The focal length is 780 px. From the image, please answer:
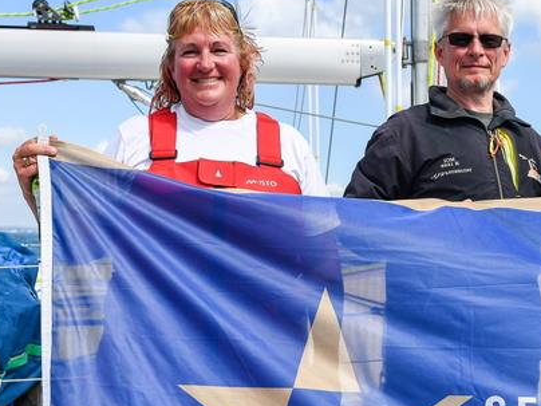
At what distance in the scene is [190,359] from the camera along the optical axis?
263cm

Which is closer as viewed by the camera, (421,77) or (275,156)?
(275,156)

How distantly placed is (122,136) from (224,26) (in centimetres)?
57

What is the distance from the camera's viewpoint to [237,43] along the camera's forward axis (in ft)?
9.90

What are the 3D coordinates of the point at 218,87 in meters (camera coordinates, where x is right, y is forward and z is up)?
(-0.19, 2.96, 0.43)

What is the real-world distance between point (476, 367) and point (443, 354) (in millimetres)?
120

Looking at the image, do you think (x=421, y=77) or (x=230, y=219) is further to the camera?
(x=421, y=77)

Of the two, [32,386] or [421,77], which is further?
[421,77]

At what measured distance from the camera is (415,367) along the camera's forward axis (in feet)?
8.57

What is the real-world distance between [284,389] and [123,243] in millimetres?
740

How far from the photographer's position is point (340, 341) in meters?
2.65

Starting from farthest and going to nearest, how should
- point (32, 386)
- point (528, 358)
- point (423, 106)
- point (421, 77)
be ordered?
point (421, 77) > point (32, 386) > point (423, 106) > point (528, 358)

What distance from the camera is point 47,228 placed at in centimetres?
272

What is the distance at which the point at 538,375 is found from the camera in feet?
8.52

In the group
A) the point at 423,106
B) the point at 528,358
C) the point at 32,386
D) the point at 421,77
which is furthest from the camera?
the point at 421,77

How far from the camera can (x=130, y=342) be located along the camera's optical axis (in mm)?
2635

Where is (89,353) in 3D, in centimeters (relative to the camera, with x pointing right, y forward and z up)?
(-59, 262, -49)

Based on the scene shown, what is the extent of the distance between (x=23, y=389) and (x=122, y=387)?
1.54 metres

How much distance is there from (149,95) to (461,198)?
138 inches

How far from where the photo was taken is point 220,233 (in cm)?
275

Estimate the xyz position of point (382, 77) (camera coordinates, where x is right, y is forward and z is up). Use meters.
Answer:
(0.85, 5.87, 0.95)

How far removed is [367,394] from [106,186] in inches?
45.1

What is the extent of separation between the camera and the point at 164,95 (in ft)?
10.5
